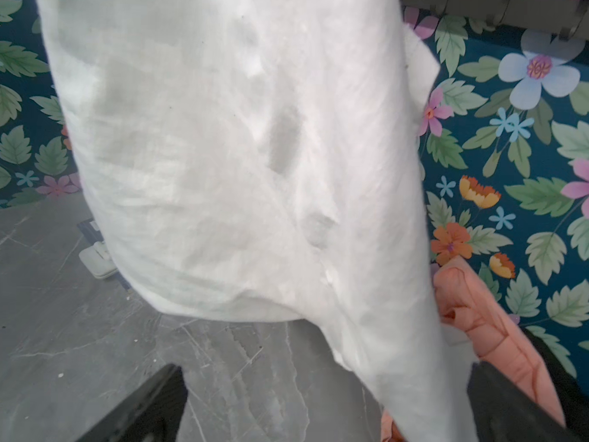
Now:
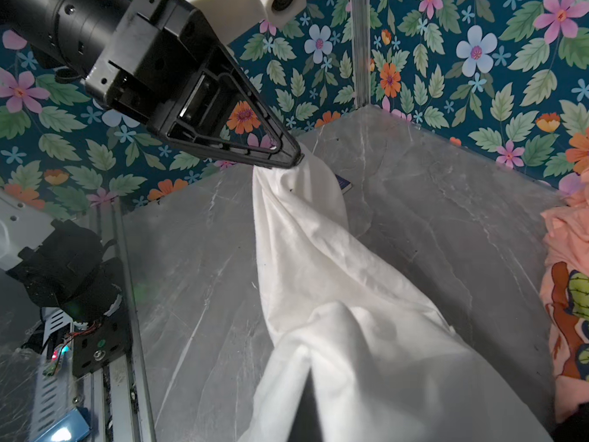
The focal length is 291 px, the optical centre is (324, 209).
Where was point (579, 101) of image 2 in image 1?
[441, 196]
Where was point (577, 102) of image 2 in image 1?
[440, 197]
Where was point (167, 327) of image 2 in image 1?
out of view
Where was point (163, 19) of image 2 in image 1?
moved
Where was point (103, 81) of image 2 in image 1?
moved
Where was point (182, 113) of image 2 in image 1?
moved
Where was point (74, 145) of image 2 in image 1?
out of view
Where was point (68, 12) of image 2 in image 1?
out of view
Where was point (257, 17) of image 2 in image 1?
moved
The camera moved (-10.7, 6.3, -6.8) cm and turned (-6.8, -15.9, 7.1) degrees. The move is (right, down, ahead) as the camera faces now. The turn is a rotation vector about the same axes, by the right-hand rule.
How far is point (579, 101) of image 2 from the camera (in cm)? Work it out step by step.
In image 1: (441, 196)
Lens distortion: small, but non-square pixels can throw off triangulation
Estimated depth ~ 48.4 cm
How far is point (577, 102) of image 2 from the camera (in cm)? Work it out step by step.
In image 1: (440, 197)
Lens distortion: small, but non-square pixels can throw off triangulation
Estimated depth ~ 48.6 cm
